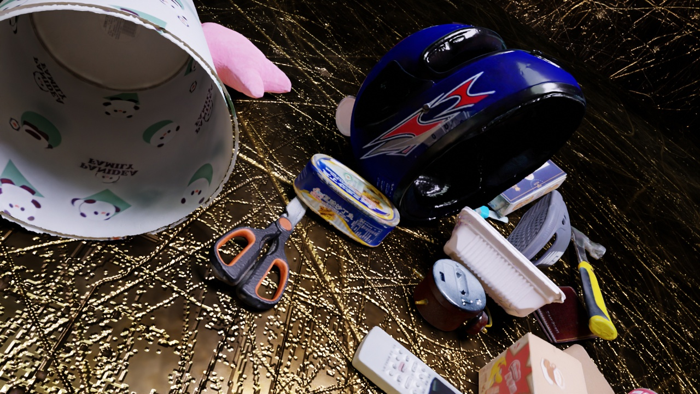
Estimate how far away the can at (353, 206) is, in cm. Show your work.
Endpoints: (303, 167), (390, 232)
Physical size ~ 14.6 cm
Size in the image = sqrt((390 - 303)**2 + (232 - 167)**2) = 109 px
Focal length ~ 500 px
Depth = focal length * physical size / size in the image = 500 * 14.6 / 109 = 67.0 cm
